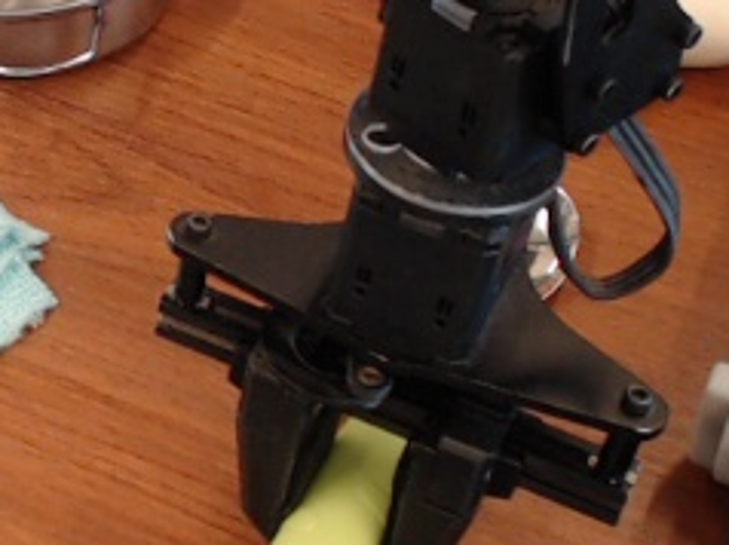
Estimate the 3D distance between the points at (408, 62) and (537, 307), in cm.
7.4
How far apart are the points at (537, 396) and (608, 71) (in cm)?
7.3
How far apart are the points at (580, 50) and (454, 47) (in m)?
0.02
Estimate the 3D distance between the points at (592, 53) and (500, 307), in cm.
8.3
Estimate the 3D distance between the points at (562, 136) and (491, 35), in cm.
2.4
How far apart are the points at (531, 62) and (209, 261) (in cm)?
9.0
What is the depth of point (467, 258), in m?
0.33
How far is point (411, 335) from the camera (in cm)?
35.0
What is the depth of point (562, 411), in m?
0.35
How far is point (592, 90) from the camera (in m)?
0.31
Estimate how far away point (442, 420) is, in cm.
36.9
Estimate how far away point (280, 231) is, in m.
0.38
